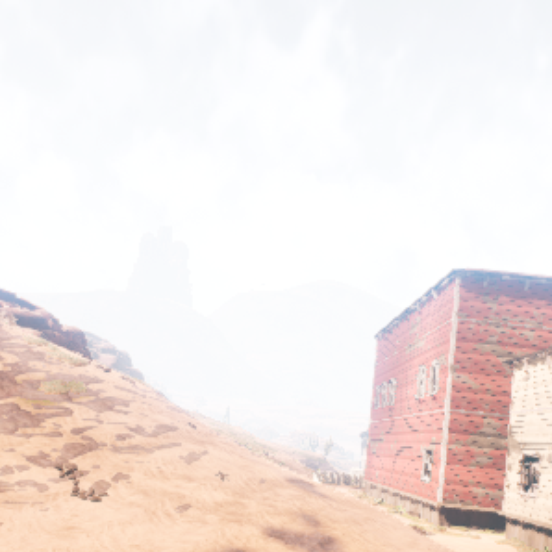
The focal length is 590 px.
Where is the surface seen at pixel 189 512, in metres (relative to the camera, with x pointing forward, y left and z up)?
(10.43, 1.63, -4.48)

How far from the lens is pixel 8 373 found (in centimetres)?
1512

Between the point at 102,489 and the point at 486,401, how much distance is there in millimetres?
19380

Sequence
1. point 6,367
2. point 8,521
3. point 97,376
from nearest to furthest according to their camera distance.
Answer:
point 8,521 → point 6,367 → point 97,376

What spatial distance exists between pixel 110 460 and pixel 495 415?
1869 centimetres

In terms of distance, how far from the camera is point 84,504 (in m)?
9.95

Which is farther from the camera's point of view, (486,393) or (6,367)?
(486,393)

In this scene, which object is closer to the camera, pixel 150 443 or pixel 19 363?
pixel 150 443

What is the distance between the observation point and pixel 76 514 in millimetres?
9536

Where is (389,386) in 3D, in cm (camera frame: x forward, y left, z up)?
(3617, -693, -705)

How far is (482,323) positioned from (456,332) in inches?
47.5

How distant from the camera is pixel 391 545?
11158 millimetres

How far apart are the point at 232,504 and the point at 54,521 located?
11.8ft

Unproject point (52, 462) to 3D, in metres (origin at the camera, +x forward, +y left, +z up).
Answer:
(11.42, 4.60, -3.85)

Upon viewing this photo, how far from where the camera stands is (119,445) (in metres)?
13.0

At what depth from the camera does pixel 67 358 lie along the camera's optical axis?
17562 millimetres

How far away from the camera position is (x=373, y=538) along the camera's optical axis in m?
11.3

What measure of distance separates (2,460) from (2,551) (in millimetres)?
3297

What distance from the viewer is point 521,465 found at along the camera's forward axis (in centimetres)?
2208

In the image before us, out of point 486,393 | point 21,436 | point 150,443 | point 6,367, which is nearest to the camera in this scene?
point 21,436

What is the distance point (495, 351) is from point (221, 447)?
51.3 ft

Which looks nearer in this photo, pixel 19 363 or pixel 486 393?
pixel 19 363

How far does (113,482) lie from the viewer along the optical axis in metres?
11.1
